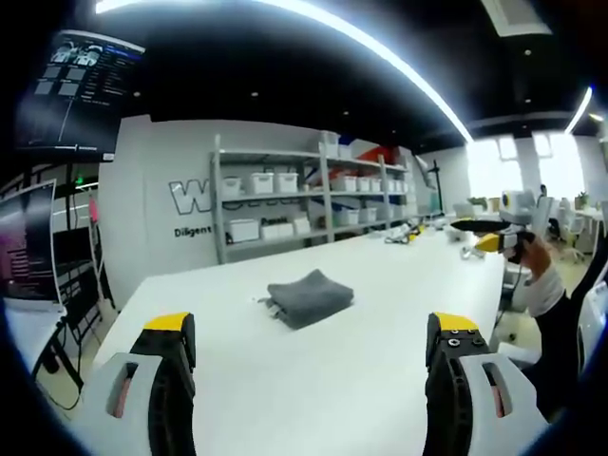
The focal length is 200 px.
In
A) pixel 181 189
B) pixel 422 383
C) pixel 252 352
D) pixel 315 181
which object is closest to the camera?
pixel 422 383

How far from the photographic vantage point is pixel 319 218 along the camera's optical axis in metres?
3.558

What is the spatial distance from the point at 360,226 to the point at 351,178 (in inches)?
32.37

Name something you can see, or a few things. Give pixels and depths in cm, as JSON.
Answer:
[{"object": "table", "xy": [380, 380], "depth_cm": 22.3}, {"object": "towel", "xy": [309, 296], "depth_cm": 46.5}]

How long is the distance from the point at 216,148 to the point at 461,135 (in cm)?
579.3

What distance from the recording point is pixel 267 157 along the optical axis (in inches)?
103.22

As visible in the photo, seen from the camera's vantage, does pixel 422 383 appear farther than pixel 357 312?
No

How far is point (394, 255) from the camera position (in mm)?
959

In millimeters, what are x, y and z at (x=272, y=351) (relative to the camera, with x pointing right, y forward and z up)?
(-68, 330, -235)

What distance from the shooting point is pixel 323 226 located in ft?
11.717

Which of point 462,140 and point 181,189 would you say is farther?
point 462,140

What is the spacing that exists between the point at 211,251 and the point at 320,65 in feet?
9.411

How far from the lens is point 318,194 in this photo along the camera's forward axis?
2.785 m

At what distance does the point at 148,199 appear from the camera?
2.021 meters

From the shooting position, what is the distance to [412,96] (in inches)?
102.81

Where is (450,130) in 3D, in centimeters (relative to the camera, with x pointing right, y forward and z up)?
(363.5, 372.7, 247.0)

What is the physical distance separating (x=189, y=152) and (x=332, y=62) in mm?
2265

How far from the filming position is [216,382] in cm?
23.1
